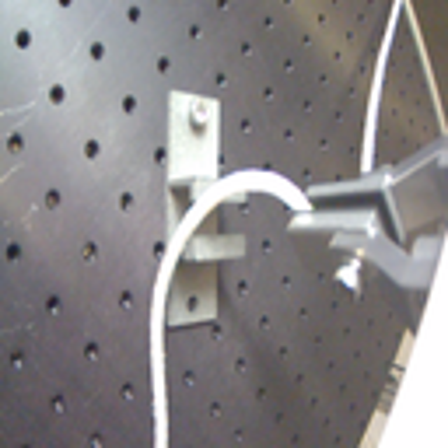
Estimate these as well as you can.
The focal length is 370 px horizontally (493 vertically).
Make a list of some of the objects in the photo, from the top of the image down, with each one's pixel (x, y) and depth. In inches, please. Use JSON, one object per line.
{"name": "metal bracket", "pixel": [194, 120], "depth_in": 7.0}
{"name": "black perforated metal board", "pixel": [288, 358], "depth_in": 9.2}

